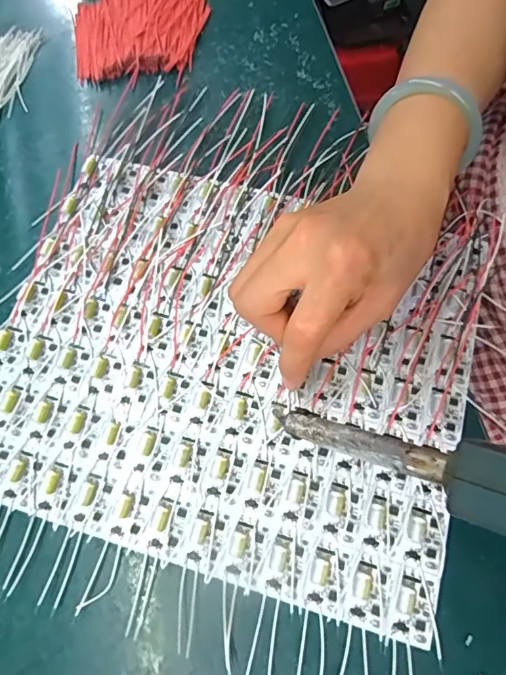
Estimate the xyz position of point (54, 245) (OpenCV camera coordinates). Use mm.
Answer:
(-136, -62, 322)

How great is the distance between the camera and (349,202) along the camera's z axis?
25.0 cm

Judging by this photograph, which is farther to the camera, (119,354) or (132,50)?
(132,50)

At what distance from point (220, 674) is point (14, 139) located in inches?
14.93

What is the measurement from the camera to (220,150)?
1.140 ft

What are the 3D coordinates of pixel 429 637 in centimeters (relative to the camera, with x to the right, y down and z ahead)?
(8.9, 15.3, 24.6)

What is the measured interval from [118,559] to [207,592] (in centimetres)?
5.2

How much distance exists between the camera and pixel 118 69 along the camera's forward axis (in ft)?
1.229

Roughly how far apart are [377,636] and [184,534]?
0.367ft

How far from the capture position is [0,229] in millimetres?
335

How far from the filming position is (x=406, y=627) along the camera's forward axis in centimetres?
24.7

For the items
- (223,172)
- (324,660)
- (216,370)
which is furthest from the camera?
(223,172)

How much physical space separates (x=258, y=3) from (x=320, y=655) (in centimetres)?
47.2

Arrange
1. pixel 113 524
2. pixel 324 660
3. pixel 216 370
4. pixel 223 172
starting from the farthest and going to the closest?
pixel 223 172 > pixel 216 370 > pixel 113 524 > pixel 324 660

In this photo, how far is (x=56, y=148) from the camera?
358 mm

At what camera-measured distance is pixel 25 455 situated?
27.9 cm

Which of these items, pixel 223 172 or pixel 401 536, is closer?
pixel 401 536

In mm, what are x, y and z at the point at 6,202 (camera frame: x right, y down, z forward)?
(-179, -98, 343)

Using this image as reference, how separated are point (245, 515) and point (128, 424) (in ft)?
0.283

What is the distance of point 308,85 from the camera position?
37.0cm

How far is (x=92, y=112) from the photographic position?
1.212ft

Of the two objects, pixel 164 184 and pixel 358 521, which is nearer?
pixel 358 521

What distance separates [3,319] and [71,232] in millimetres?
73
